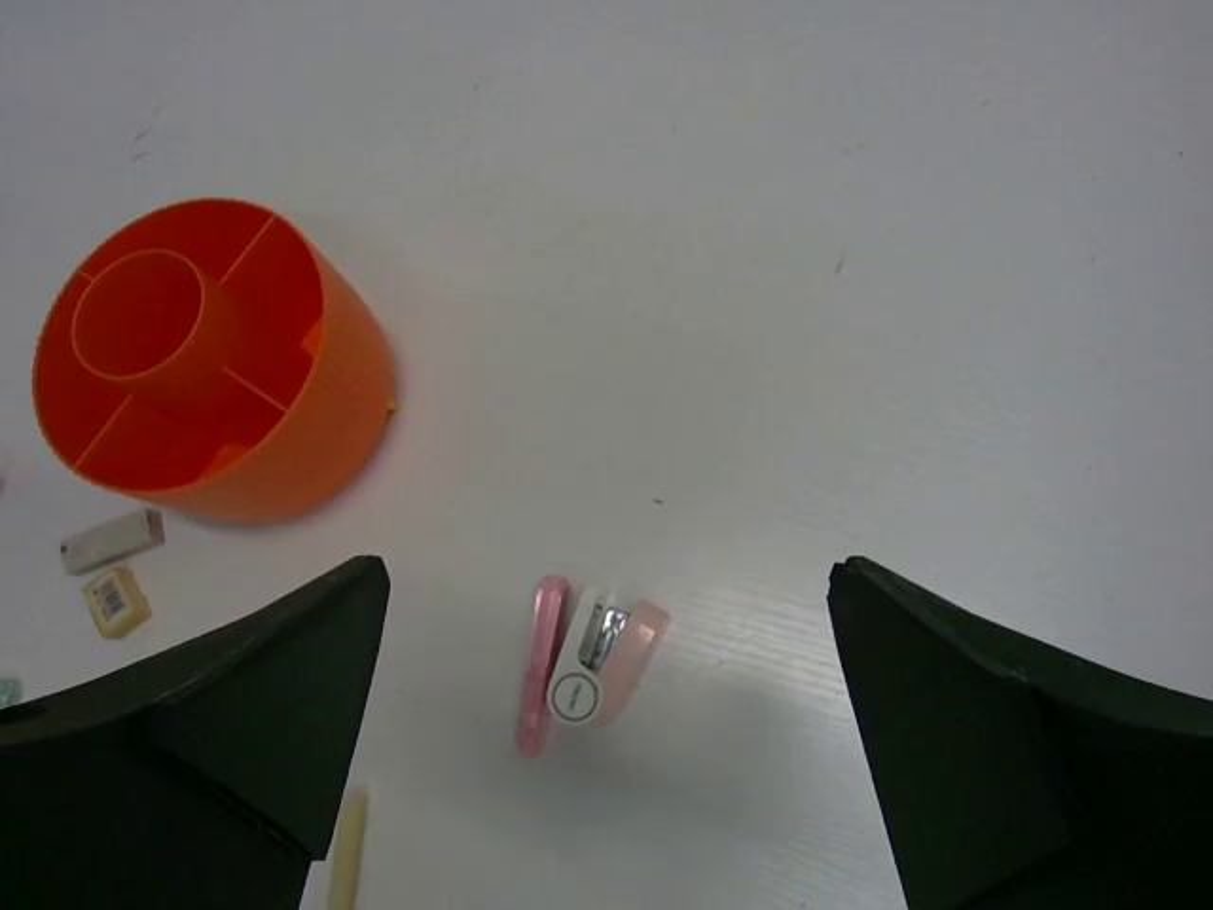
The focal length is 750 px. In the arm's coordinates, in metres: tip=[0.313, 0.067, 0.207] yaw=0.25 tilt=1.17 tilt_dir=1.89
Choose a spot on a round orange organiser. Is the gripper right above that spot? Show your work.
Round orange organiser: pixel (213, 368)
Spot straight below the gripper: (686, 648)
Error right in the picture ≈ -0.194 m
Error up in the picture ≈ 0.116 m
Picture right, in the arm's axes = (cos(yaw), sin(yaw)) = (cos(0.25), sin(0.25)) = (0.969, 0.247)
Picture up, in the arm's axes = (-sin(yaw), cos(yaw)) = (-0.247, 0.969)
Move = error right * picture right + error up * picture up = -0.194 * (0.969, 0.247) + 0.116 * (-0.247, 0.969) = (-0.217, 0.064) m
New position = tip + move = (0.313, 0.067) + (-0.217, 0.064) = (0.096, 0.131) m
Distance to move = sqrt((-0.217)^2 + 0.064^2) = 0.226 m
Lined up (within 0.02 m)? 0.226 >= 0.02, so no
